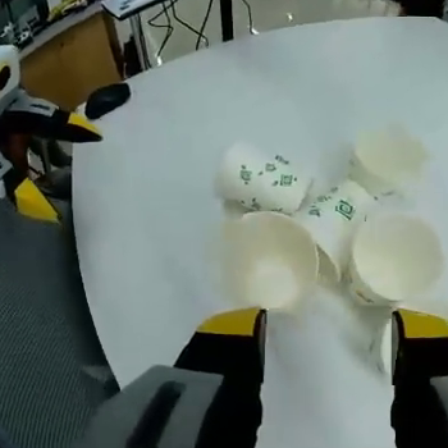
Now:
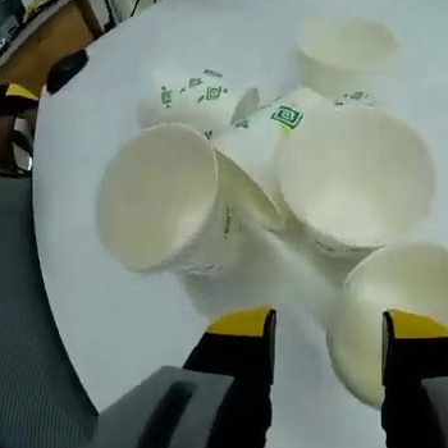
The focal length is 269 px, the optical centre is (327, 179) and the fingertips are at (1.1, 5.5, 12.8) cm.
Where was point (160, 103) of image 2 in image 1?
[239, 178]
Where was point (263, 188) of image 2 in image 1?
[335, 265]
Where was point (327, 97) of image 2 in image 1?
[369, 192]
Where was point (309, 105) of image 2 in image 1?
[358, 200]
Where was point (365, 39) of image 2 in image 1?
[403, 150]
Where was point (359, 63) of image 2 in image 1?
[398, 171]
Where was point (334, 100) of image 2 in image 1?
[374, 194]
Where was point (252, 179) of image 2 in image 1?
[331, 260]
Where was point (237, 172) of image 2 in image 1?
[322, 255]
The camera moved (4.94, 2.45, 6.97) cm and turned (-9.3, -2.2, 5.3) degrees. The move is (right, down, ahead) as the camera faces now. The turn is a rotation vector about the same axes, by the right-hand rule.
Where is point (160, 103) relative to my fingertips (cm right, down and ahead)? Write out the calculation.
Match in image 1: (239, 178)
Lens distortion: too large to triangulate
Depth ≈ 16.3 cm
Right of the camera ≈ -12.2 cm
Down from the camera ≈ -5.6 cm
Offset = (right, down, depth) - fingertips = (-12.2, -5.6, 16.3) - (1.1, 5.5, 12.8) = (-13.3, -11.1, 3.5) cm
Between the fingers? no
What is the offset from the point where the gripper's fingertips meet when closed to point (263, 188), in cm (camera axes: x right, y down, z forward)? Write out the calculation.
Match in image 1: (335, 265)
Lens distortion: small
Corrected for the turn = (335, 265) rotated by (9.3, 2.2, -5.3) degrees = (351, 218)
Shift in x = 351 - 263 = 88 px
Pixels from centre = 351 - 327 = 24 px
Depth = (focal length * move right - pixels from centre * move ahead) / shift = (269 * 4.94 - 24 * 6.97) / 88 = (1328.86 - 167.28) / 88 = 1161.58 / 88 = 13.2 cm
Right of the camera = (x - centre x) * depth / focal length = (263 - 327) * 13.2 / 269 = -3.1 cm
Down from the camera = (y - centre y) * depth / focal length = (188 - 179) * 13.2 / 269 = 0.4 cm
Offset = (right, down, depth) - fingertips = (-3.1, 0.4, 13.2) - (1.1, 5.5, 12.8) = (-4.2, -5.1, 0.4) cm
Between the fingers? no
